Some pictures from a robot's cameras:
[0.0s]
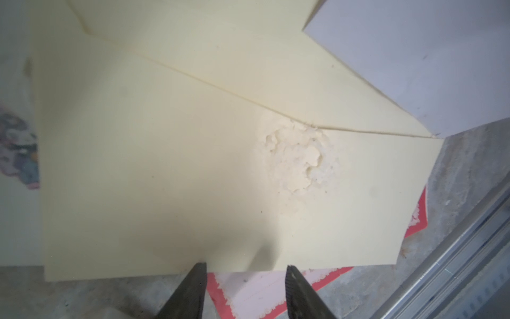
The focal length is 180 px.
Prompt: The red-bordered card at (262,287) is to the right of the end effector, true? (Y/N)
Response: Y

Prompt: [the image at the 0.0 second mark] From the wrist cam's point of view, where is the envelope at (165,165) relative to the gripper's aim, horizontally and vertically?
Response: In the wrist camera view, aligning the jaws with the envelope at (165,165) takes a move of 3.5 cm left and 5.4 cm up.

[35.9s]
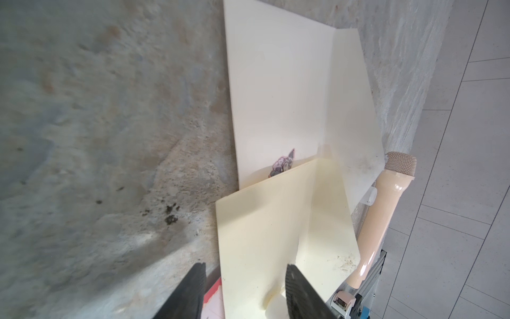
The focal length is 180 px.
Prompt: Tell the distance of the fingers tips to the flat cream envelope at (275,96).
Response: The separation between the fingertips and the flat cream envelope at (275,96) measures 10.4 cm.

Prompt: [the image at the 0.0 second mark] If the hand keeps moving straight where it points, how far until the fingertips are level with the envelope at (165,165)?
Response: Measured along the approach axis, the fingertips are short of the envelope at (165,165) by 1.1 cm.

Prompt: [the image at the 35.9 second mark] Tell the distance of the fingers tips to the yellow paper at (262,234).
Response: The yellow paper at (262,234) lies roughly 5.1 cm from the fingertips.

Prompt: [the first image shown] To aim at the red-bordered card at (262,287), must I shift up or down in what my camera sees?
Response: To be aimed dead at the red-bordered card at (262,287), I should move in my camera view down.

